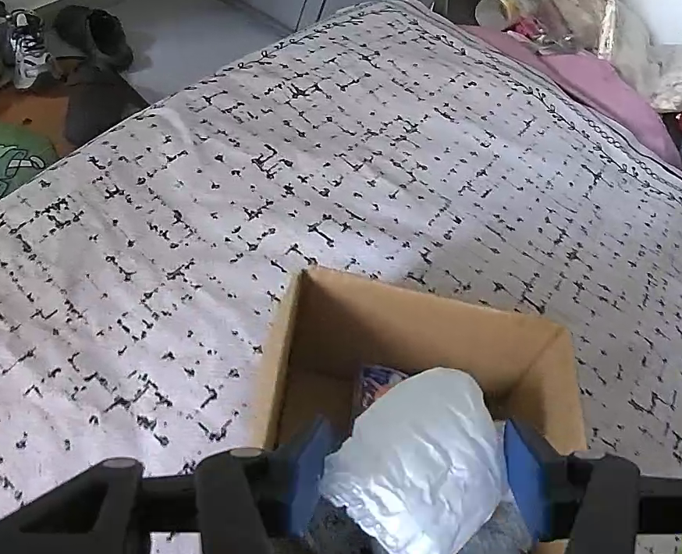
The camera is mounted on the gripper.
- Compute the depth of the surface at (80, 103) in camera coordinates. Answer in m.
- About 1.059 metres from the camera.
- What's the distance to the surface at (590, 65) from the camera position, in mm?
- The depth is 749 millimetres.
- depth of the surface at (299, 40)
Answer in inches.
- 22.9 inches.
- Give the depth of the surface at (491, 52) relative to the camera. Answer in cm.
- It's roughly 68.9 centimetres from the lens.
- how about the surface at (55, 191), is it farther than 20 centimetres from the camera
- Yes
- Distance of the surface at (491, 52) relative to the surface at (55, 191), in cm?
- Roughly 55.4 centimetres.
